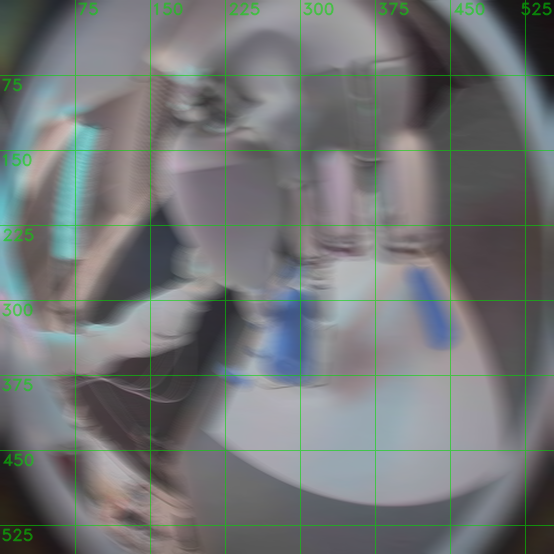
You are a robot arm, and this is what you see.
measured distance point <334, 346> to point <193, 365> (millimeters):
700
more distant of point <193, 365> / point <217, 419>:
point <193, 365>
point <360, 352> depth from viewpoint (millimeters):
112
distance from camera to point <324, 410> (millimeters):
105
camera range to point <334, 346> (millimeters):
140
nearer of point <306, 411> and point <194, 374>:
point <306, 411>
